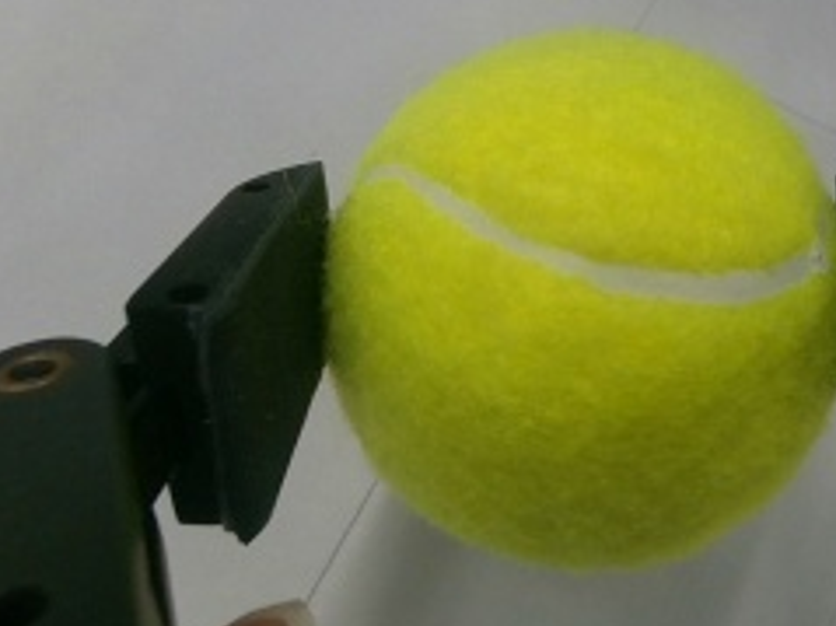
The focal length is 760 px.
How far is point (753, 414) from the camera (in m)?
0.072
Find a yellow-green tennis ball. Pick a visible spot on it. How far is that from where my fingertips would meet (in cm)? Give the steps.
Where the fingertips would meet: pixel (565, 250), depth ≈ 10.8 cm
Yellow-green tennis ball: pixel (589, 274), depth ≈ 6.5 cm
Forward = object depth - fingertip depth = 6.5 - 10.8 = -4.3 cm
Right of the fingertips ≈ 0.0 cm
Down from the fingertips ≈ 0.4 cm
Straight-line distance = √(forward² + right² + down²) = √((-4.3)² + 0.0² + 0.4²) = 4.3 cm
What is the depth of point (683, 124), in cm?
7.4
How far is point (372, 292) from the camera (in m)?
0.078
